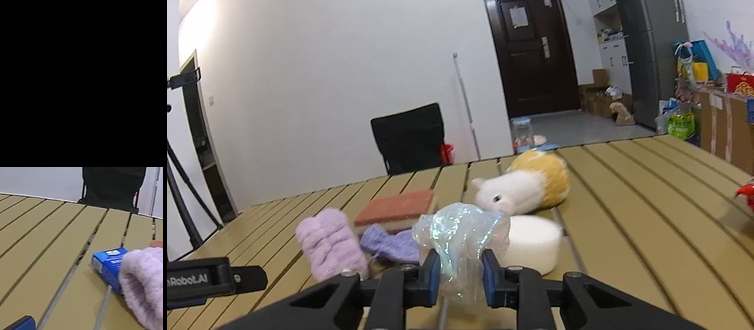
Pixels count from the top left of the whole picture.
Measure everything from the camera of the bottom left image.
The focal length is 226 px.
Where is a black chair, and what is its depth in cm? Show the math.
Location: (112, 179)
Edge pixels: (81, 177), (142, 185)
Apparent size = √((142 - 81)² + (185 - 177)²) = 62 px
Actual size ≈ 34.4 cm
Depth = focal length × actual size / apparent size = 226 × 34.4 / 62 = 125.4 cm
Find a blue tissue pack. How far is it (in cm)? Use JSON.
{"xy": [107, 262], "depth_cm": 30.6}
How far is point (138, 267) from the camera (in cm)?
23.5
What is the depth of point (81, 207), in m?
0.564
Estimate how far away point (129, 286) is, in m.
0.257
